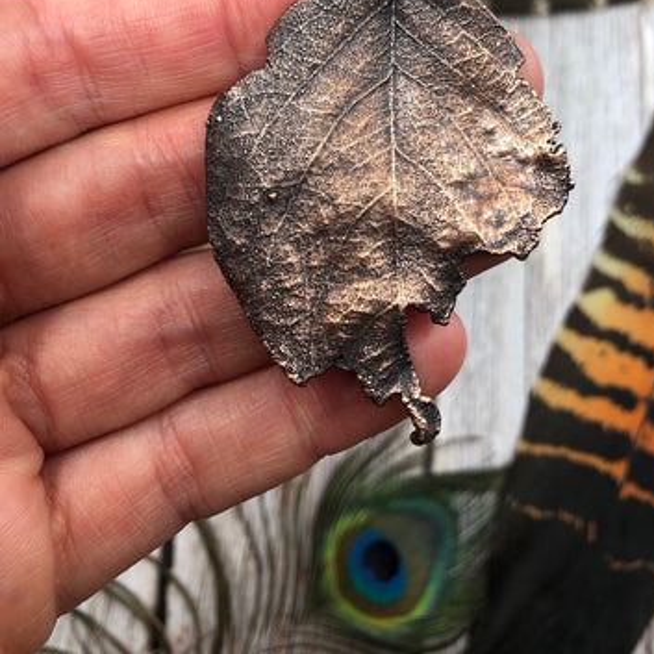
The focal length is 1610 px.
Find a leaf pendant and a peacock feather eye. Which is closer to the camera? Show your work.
Leaf pendant: at (377, 167), depth ≈ 22.1 cm
Peacock feather eye: at (388, 564), depth ≈ 27.1 cm
Compare the depths: 22.1 < 27.1
Closer: leaf pendant
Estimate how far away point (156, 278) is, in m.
0.24
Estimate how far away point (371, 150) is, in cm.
22.1
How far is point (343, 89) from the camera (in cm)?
22.2
